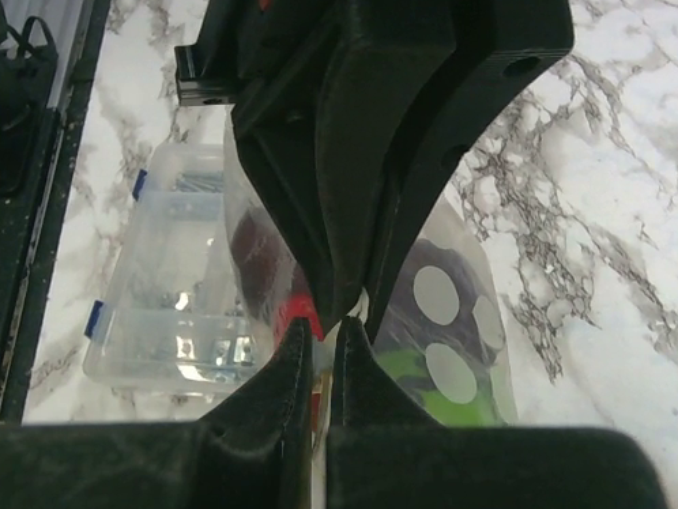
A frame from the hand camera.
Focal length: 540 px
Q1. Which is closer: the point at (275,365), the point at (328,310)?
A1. Going with the point at (275,365).

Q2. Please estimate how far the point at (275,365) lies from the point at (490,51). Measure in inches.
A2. approx 3.0 inches

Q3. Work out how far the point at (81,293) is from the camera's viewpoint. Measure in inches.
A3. Close to 16.9 inches.

